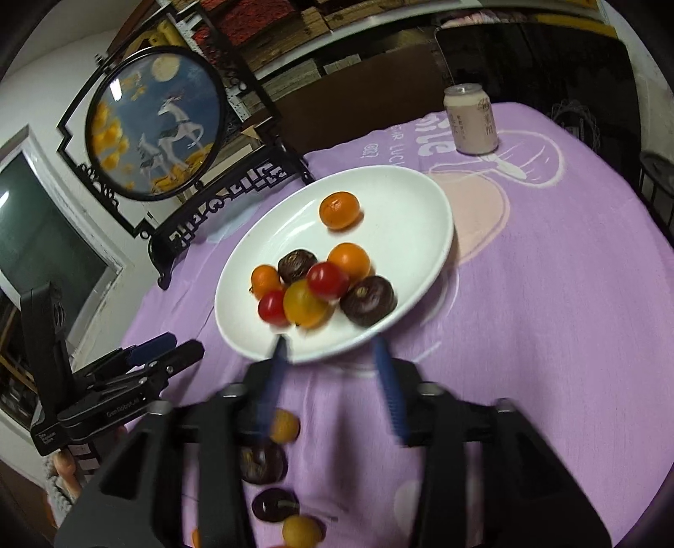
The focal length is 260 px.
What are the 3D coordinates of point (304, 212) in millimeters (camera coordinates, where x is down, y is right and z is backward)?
(-83, -38, -337)

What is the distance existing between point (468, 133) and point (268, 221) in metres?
0.291

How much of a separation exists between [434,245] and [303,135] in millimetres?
1044

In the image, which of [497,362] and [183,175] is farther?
[183,175]

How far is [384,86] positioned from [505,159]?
0.799m

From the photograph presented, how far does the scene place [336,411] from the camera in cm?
16.5

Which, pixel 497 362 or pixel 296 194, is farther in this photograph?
pixel 296 194

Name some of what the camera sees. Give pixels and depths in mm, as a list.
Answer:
- can (470,118): 243 mm

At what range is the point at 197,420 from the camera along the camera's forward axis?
6.3 cm

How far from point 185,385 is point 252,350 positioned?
0.133 meters

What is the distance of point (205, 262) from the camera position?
437 millimetres

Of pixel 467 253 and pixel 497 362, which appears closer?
pixel 497 362

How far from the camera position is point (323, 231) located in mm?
304

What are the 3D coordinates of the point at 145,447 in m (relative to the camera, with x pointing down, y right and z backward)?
(0.049, -0.054, -0.046)

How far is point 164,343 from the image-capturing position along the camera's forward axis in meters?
0.215

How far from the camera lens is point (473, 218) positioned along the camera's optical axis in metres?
0.215

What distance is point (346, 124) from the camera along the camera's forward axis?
953mm

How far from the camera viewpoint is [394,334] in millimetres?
185
